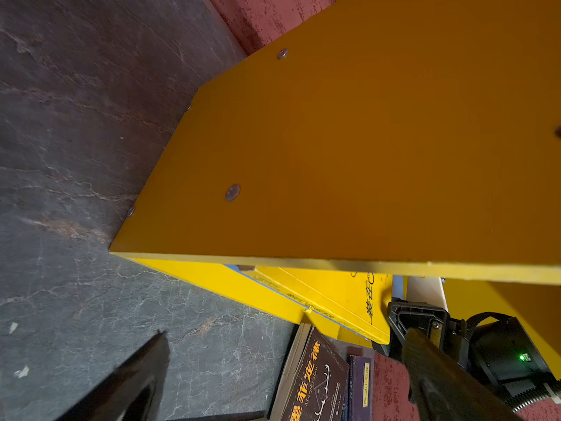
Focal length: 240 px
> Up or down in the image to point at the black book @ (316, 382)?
Down
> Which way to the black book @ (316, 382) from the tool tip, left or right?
Right
